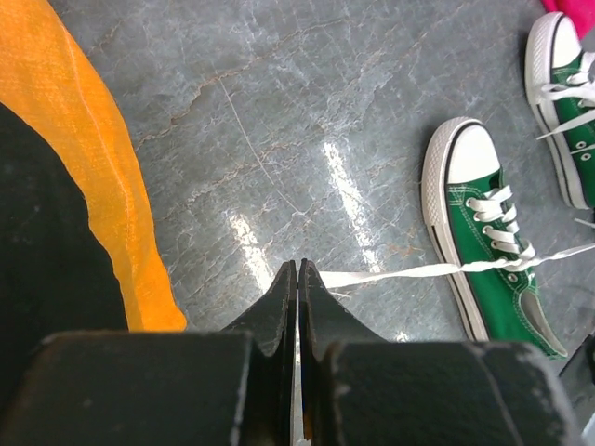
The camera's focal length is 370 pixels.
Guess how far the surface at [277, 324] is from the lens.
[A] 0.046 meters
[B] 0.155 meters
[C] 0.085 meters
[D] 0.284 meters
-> [C] 0.085 meters
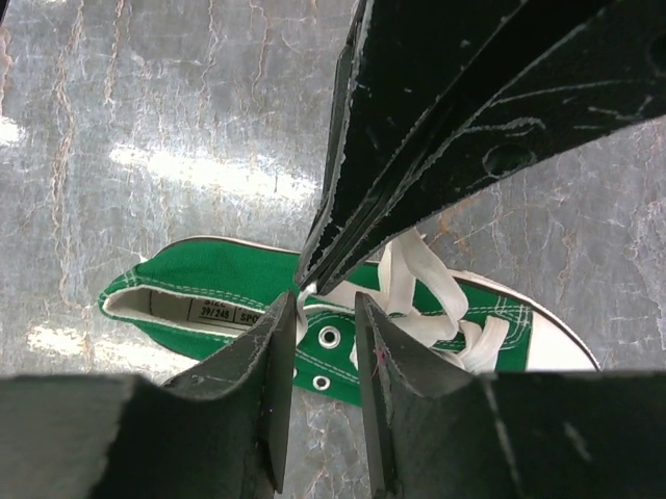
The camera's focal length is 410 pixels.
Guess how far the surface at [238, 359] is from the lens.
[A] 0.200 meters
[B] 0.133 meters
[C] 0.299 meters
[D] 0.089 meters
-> [D] 0.089 meters
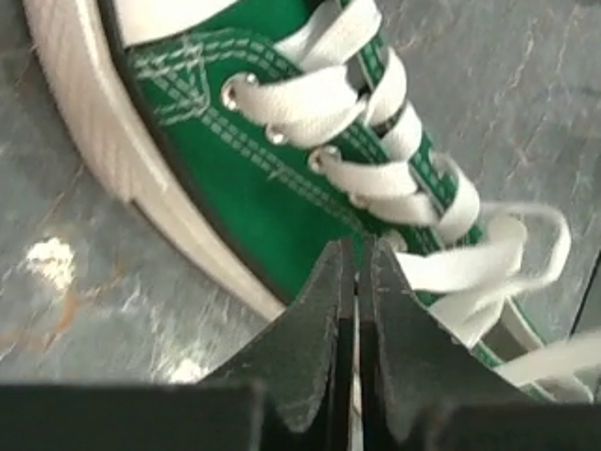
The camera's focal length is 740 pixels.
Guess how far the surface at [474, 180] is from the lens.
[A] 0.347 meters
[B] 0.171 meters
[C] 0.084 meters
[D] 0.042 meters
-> [A] 0.347 meters
